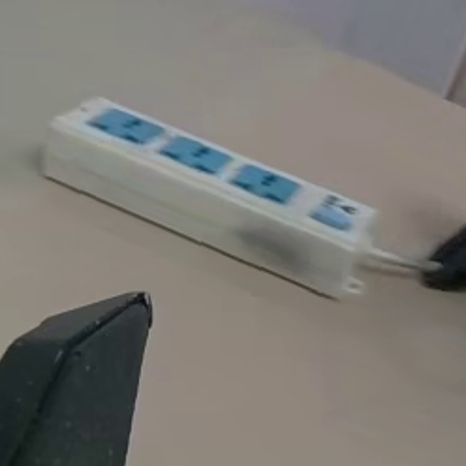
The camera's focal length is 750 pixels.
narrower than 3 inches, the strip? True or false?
True.
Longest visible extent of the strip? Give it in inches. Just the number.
7.0
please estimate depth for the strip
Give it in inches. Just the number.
15.1
